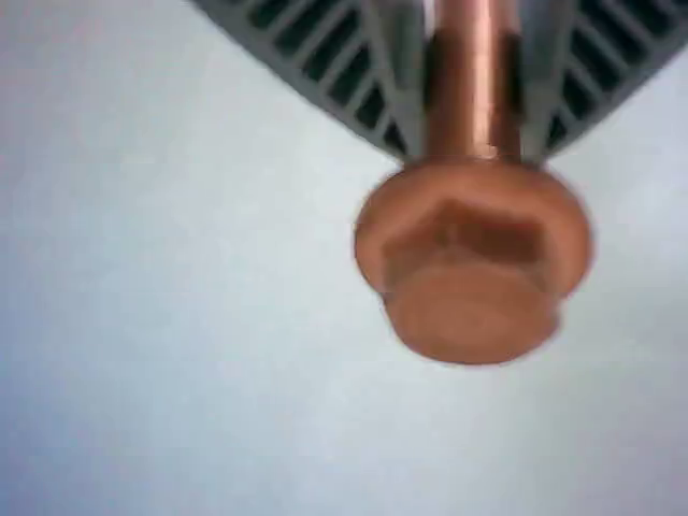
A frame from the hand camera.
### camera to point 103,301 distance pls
Roughly 15.3 cm.

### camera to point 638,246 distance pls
Roughly 13.9 cm.

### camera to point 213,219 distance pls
Roughly 13.5 cm.

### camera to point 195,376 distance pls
Roughly 17.3 cm.

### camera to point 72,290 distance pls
Roughly 15.0 cm.

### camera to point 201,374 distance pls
Roughly 17.2 cm.

